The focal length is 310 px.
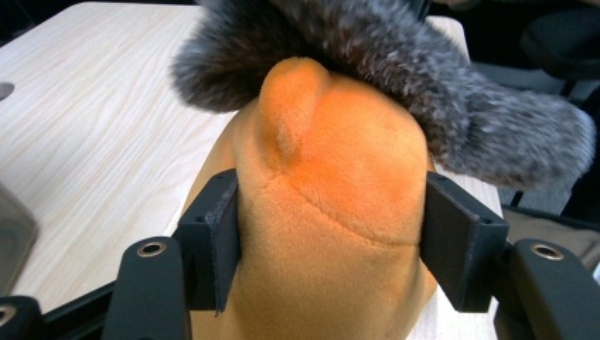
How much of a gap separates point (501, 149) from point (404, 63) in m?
0.053

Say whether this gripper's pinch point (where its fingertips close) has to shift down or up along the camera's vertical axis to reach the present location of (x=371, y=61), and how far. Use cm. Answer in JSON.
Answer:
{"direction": "up", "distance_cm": 3.8}

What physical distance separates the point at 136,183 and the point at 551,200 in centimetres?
118.7

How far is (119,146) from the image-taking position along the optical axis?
0.910ft

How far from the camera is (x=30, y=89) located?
0.346 meters

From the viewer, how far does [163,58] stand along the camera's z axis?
0.372 metres

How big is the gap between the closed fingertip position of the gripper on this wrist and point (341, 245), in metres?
0.037

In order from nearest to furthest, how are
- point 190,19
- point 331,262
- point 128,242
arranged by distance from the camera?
point 331,262 → point 128,242 → point 190,19

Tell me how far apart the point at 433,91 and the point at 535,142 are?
4.7 cm

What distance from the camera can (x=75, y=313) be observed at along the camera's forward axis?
0.059m

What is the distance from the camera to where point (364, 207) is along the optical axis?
0.079 metres

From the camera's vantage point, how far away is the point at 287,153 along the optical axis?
0.080m

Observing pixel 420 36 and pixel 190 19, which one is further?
pixel 190 19

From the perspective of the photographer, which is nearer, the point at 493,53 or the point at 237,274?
the point at 237,274

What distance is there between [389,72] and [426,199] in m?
0.038

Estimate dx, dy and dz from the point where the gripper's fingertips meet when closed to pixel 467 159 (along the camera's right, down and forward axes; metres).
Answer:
(0.053, -0.012, 0.002)

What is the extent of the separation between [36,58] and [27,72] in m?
0.036

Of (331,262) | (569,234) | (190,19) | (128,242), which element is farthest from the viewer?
(190,19)

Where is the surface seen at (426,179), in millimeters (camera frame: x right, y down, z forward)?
(37, 3, 90)

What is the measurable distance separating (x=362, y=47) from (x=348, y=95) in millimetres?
14

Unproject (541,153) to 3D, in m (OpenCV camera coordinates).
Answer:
(0.083, -0.006, 0.105)

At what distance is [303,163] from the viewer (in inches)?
3.15

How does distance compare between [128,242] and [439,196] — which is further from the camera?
[128,242]

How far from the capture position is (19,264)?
0.675 ft

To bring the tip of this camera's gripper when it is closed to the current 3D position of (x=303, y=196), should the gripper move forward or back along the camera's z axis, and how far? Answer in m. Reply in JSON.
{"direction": "back", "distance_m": 0.034}

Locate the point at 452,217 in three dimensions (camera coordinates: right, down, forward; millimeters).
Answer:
(38, 12, 76)

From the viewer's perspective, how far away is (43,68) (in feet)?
1.225
